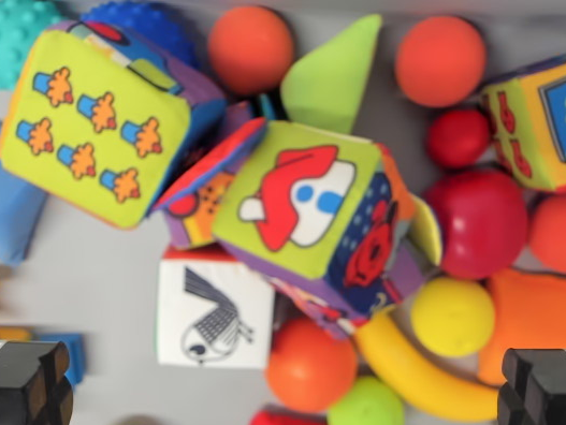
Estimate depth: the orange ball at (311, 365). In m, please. 0.386
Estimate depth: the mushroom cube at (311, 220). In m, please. 0.268
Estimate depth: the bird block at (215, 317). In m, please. 0.370
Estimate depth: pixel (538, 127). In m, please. 0.344
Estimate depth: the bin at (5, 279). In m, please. 0.447
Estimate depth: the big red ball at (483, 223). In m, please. 0.358
